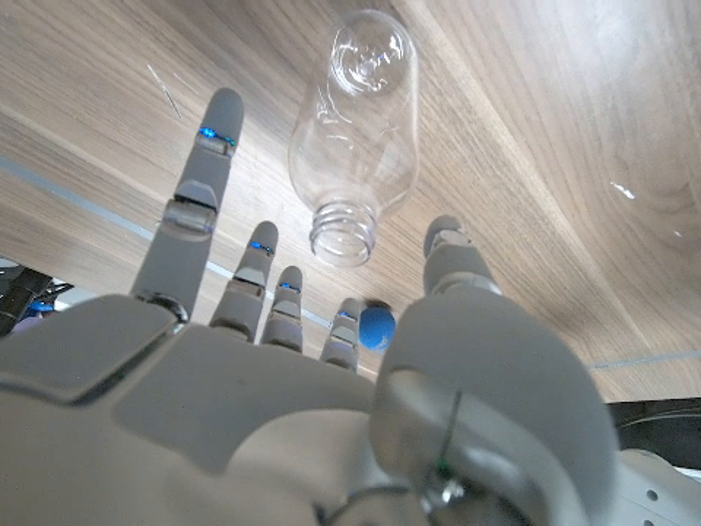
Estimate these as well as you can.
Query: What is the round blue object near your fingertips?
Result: It looks like a small blue ball.
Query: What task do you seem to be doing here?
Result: Reaching for a bottle
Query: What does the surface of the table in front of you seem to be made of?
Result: Wood or wood-look laminate
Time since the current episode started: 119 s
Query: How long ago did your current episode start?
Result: The current episode started 119 seconds ago.
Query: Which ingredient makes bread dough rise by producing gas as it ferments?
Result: Yeast
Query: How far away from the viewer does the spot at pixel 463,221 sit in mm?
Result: About 307 millimeters
